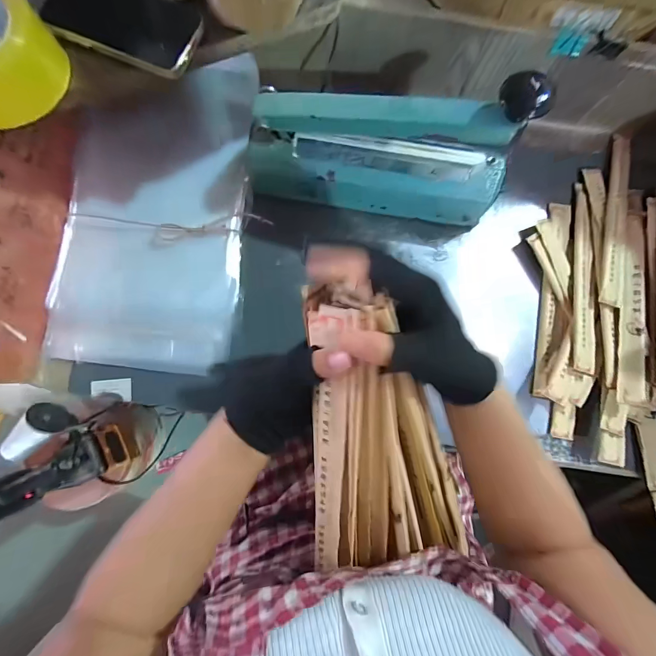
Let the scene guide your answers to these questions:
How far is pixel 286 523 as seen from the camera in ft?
1.227

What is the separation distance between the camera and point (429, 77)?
1.423 ft

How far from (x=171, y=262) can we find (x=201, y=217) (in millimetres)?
69

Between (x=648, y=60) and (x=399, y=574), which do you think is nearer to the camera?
(x=399, y=574)

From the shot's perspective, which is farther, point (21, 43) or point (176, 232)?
point (176, 232)

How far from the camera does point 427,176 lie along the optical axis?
38.6 cm

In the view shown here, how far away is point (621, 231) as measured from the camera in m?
0.432

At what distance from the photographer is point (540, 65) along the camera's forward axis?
15.48 inches

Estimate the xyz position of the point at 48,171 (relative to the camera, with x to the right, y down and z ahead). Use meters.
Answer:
(-0.333, -0.186, 0.390)

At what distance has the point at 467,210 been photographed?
1.396 ft

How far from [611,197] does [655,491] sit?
379mm

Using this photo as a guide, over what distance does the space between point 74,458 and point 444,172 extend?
2.378 ft

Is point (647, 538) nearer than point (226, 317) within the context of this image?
No

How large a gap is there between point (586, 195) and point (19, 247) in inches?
28.11

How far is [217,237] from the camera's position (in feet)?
1.376

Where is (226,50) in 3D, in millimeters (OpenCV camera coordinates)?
(-106, -291, 343)

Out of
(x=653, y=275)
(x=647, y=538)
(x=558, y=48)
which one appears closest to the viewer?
(x=558, y=48)

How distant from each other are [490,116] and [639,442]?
16.87 inches

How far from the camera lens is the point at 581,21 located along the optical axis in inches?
13.92

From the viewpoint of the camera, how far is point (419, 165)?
0.379 m

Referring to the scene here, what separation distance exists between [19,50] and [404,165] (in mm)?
375

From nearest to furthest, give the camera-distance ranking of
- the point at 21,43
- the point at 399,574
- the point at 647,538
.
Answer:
the point at 399,574, the point at 21,43, the point at 647,538

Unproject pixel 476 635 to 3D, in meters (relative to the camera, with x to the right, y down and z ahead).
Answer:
(0.096, 0.197, 0.210)
